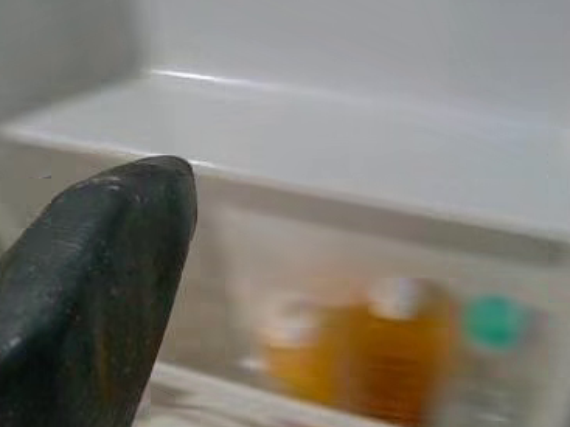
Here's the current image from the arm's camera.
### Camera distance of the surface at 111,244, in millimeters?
approx. 72 mm

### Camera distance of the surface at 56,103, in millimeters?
approx. 372 mm

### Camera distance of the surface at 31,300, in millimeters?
approx. 63 mm

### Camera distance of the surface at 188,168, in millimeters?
approx. 105 mm

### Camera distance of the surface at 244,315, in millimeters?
approx. 544 mm

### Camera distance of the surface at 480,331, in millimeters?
approx. 413 mm

